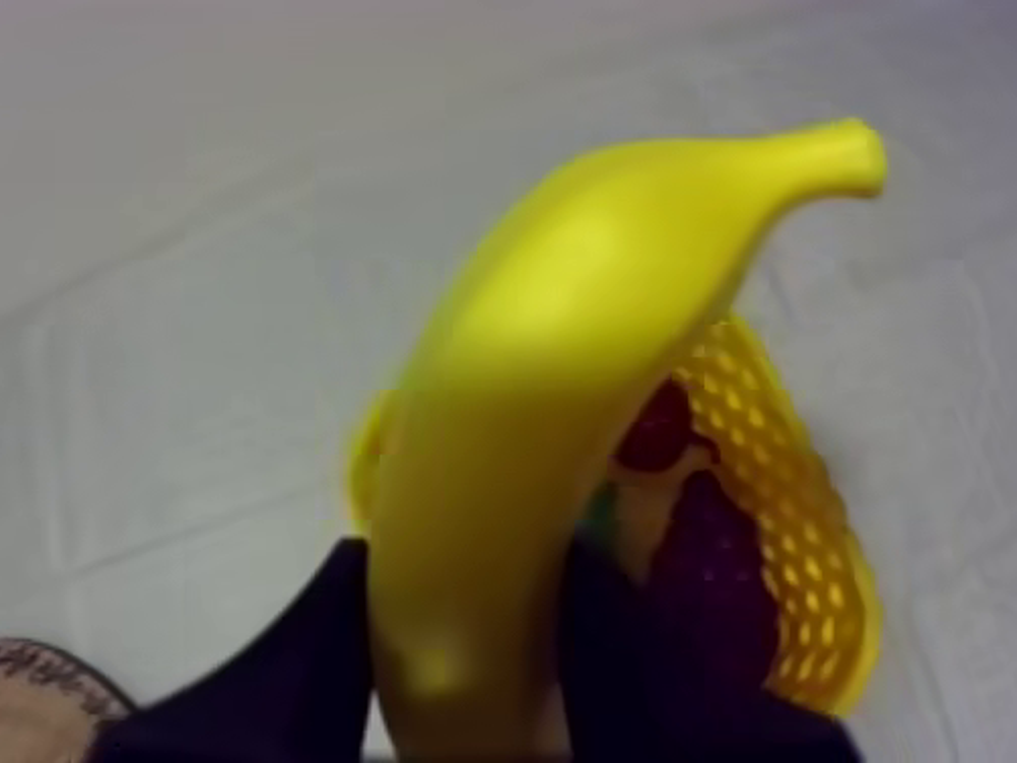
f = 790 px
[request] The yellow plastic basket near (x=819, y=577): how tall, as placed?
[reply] 0.097m
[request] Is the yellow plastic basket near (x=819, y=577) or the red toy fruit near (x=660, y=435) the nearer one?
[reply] the yellow plastic basket
